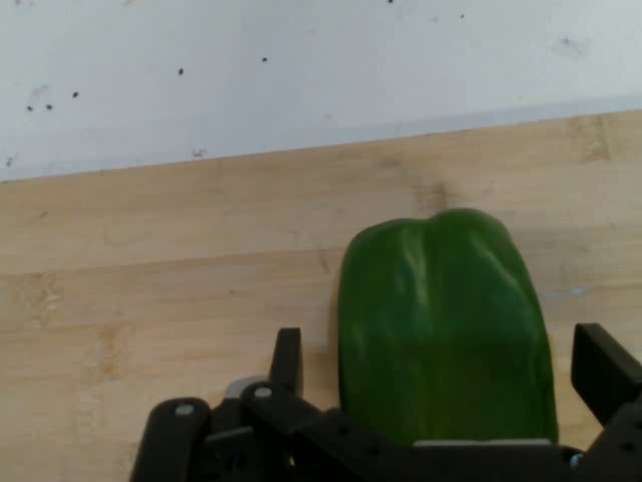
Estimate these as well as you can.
Which object lies further away from the lens, the spot at pixel (446, 432) or the spot at pixel (348, 48)?
the spot at pixel (348, 48)

Is the spot at pixel (597, 251) set back farther from the camera than the spot at pixel (579, 78)?
nope

In the actual world, the spot at pixel (405, 82) is how far from the spot at pixel (127, 114), in cm? A rough figure will do. Spell it out.
fourteen centimetres

camera to the spot at pixel (285, 150) distance pls
Use cm. A rough figure will do. Spell it out.
twenty-seven centimetres

Say the depth of the spot at pixel (127, 114). Use cm. A rough figure will do. Spell it out.
thirty-one centimetres

camera to the spot at pixel (405, 82) distance pls
Use cm. A rough figure will do. Spell it out.
twenty-nine centimetres

Now find how far the spot at pixel (579, 78) is from the spot at pixel (285, 150). Use cm. A rough figure will do. Spell it out.
thirteen centimetres

